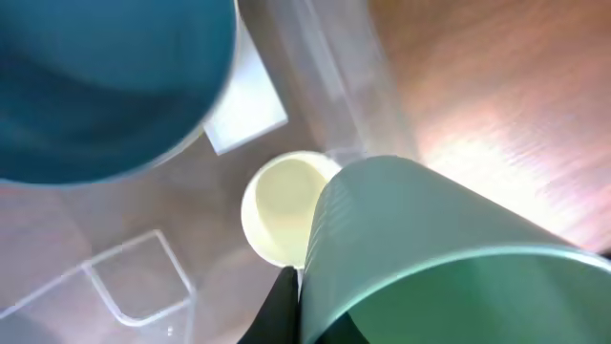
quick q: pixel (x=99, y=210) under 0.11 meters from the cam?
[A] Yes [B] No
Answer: B
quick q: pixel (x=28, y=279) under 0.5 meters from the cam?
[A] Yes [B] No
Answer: A
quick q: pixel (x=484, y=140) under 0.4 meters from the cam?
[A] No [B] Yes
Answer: B
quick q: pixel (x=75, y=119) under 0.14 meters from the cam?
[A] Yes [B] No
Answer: B
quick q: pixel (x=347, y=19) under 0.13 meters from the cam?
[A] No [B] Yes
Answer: A
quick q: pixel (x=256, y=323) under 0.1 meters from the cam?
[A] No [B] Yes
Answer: B
